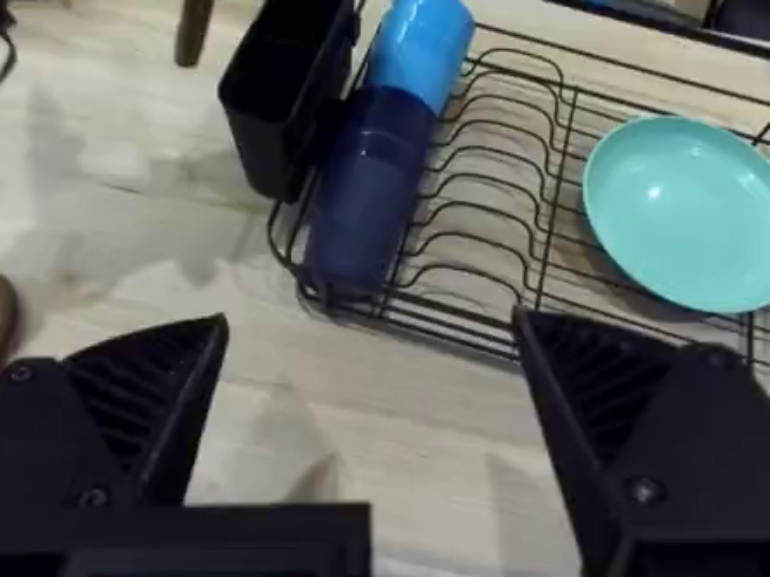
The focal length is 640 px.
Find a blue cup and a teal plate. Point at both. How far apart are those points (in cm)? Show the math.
Blue cup: pixel (410, 44), depth ≈ 47.6 cm
Teal plate: pixel (696, 212), depth ≈ 51.3 cm
Gap in the image plane ≈ 26.5 cm
Depth gap = 51.3 - 47.6 = 3.7 cm
Total distance = √(gap in the image plane² + depth gap²) = √(26.5² + 3.7²) = 26.8 cm
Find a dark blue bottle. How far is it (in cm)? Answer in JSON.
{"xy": [363, 193], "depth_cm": 42.2}
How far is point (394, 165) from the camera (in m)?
0.431
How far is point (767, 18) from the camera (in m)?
1.266
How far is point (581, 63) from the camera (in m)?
0.601
